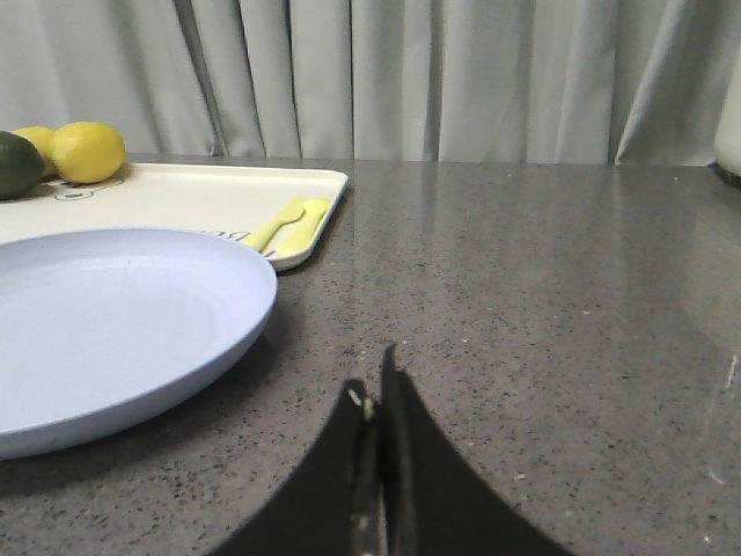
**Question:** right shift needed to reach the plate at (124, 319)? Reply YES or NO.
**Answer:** NO.

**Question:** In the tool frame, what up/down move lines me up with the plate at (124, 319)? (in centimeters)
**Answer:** It's 7.9 cm down.

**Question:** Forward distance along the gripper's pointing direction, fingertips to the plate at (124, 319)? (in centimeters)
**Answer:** Looks like 20.9 cm.

